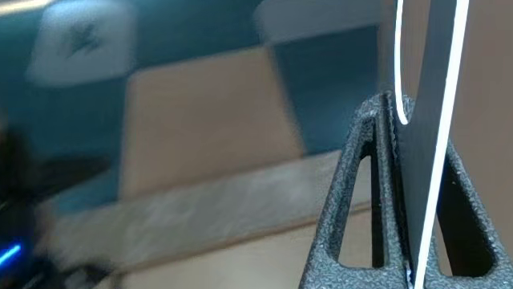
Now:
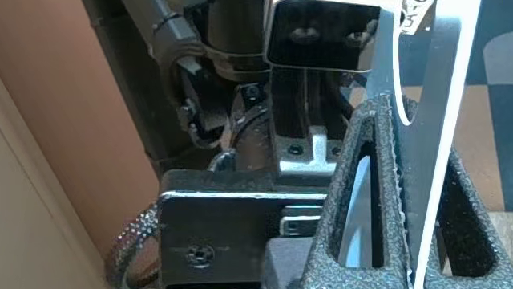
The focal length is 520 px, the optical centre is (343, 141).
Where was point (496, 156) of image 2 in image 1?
[288, 111]
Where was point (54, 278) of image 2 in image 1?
out of view
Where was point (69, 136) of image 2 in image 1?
out of view
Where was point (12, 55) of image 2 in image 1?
out of view
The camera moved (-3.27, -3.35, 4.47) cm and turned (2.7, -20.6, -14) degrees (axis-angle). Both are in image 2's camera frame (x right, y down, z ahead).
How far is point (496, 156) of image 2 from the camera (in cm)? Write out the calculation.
Same point in image 1: (288, 111)
Lens distortion: small
With the camera's turn undone = (288, 111) rotated by (-2.7, 20.6, 14) degrees = (482, 146)
Parallax in x = 482 − 496 = -14 px
Pixels from centre = 482 − 343 = 139 px
Depth = (focal length × move right − pixels from centre × move ahead) ÷ parallax = (520 × (-3.27) − 139 × 4.47) ÷ (-14) = (-1700.4 − 621.33) ÷ (-14) = -2321.73 ÷ (-14) = 165.8 cm
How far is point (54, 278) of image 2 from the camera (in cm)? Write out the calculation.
Same point in image 1: out of view, so can't triangulate
Estimated depth ≈ 110.0 cm
